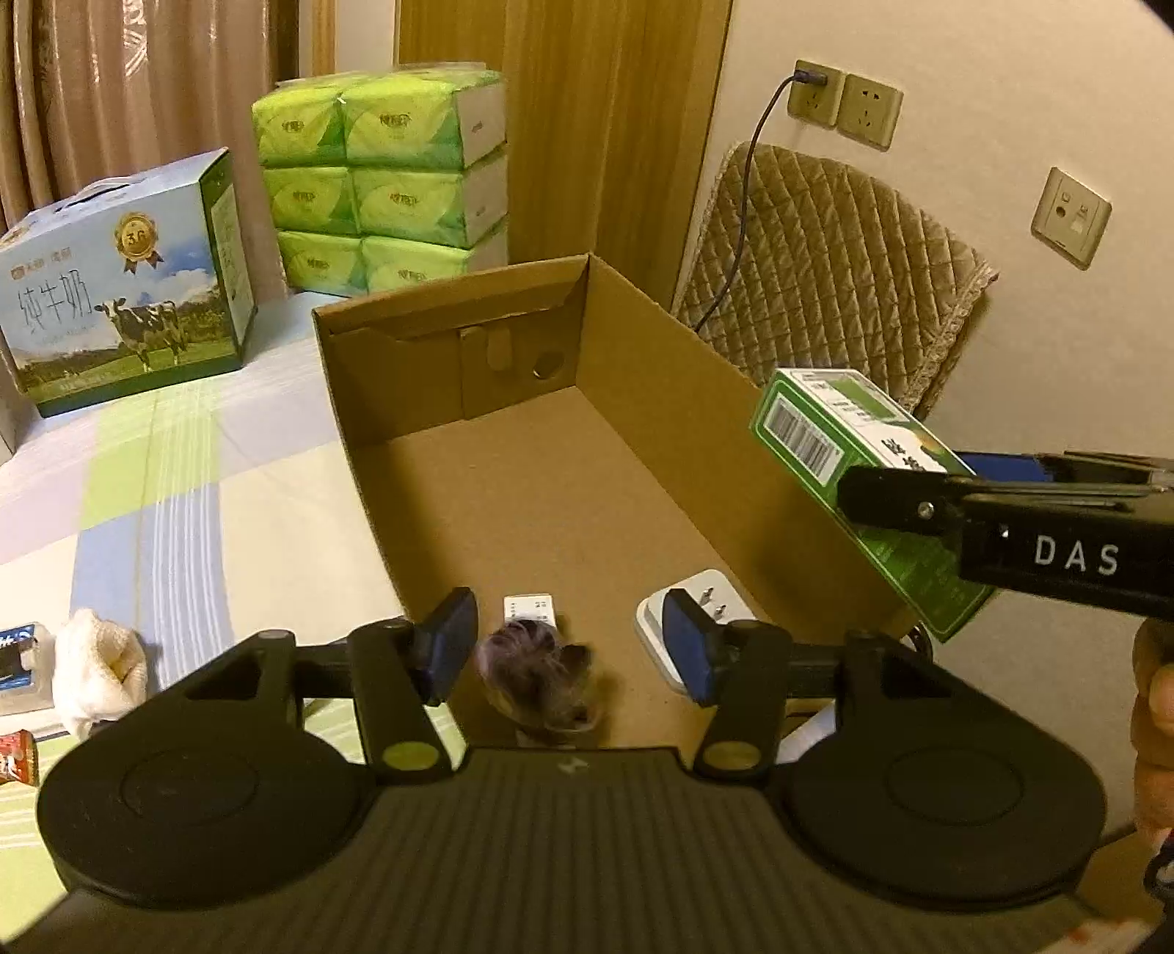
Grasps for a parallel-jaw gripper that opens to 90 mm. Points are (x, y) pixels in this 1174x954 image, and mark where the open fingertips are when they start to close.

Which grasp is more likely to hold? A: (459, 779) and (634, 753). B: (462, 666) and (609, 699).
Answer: B

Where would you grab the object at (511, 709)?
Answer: [[458, 674], [610, 693]]

